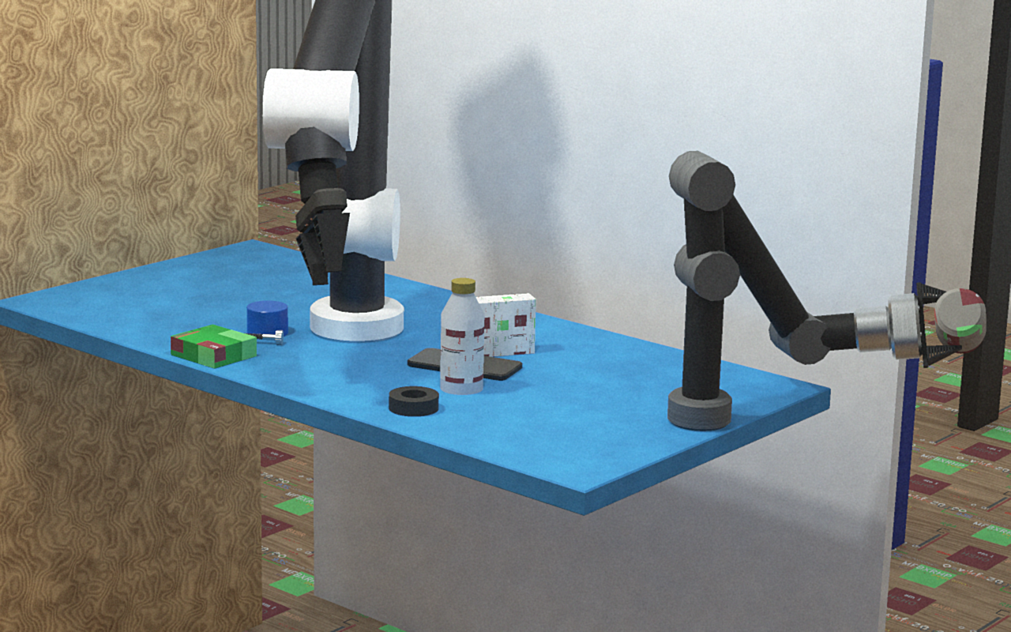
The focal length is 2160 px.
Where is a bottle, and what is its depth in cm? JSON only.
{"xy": [462, 340], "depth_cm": 268.2}
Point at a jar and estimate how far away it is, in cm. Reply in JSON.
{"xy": [960, 319], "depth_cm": 264.6}
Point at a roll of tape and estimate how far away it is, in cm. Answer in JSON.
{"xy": [414, 401], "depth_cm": 261.4}
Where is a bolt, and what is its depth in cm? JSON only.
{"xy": [271, 336], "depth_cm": 288.3}
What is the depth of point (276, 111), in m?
2.629
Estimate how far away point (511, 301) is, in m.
2.842
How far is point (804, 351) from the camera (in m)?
2.705
